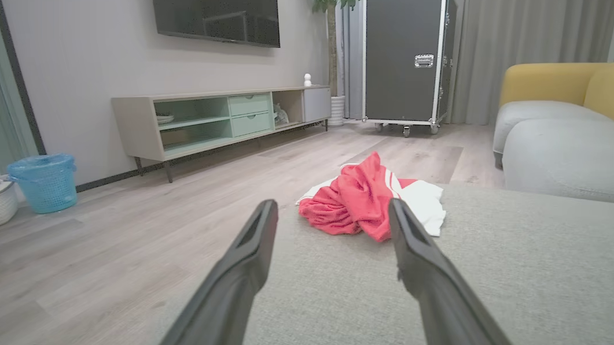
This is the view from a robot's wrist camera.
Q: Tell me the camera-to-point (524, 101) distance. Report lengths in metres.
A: About 2.2 meters.
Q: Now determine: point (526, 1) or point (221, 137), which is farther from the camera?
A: Point (526, 1).
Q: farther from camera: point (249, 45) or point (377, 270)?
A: Point (249, 45).
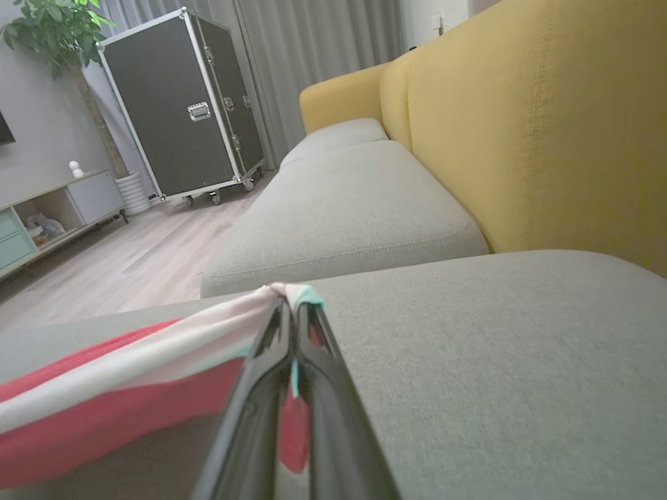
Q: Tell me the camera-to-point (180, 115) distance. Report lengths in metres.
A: About 2.4 meters.
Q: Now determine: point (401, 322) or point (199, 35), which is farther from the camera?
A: Point (199, 35).
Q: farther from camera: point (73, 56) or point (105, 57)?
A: Point (73, 56).
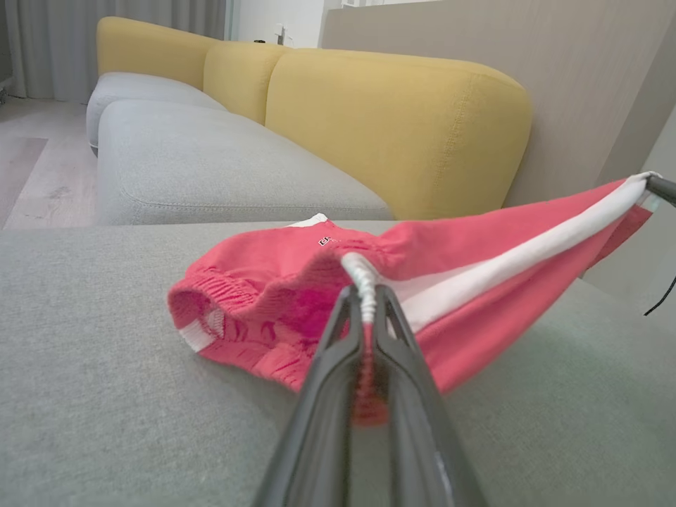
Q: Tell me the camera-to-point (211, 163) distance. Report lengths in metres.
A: About 0.7 meters.
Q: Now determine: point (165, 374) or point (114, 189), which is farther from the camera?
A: Point (114, 189).
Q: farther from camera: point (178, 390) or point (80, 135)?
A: Point (80, 135).
